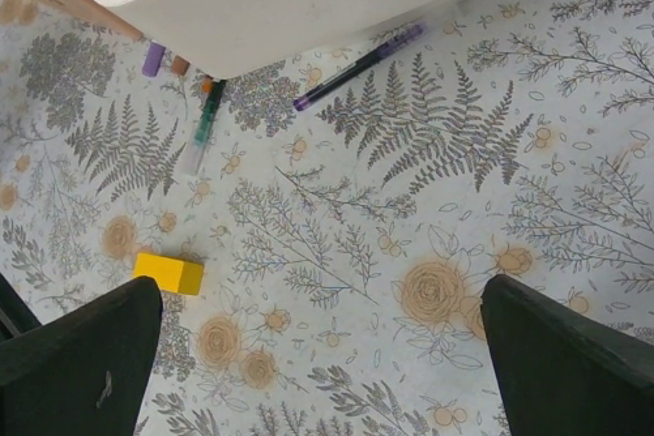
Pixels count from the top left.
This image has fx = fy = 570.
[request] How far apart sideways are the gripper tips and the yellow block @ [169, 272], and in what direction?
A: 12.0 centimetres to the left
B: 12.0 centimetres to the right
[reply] A
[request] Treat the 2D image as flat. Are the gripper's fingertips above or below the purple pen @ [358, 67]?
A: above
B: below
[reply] B
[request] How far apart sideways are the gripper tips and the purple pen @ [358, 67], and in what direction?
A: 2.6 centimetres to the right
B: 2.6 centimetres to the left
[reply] A
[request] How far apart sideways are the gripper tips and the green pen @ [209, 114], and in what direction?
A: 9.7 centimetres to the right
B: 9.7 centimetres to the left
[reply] B
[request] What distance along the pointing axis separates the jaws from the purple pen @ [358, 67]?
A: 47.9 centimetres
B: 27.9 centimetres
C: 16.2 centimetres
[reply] B
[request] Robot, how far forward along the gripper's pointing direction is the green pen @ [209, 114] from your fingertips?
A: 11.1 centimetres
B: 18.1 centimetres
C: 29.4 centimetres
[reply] C
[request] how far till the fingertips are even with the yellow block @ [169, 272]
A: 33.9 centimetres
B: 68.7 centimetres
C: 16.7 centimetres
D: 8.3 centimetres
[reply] C
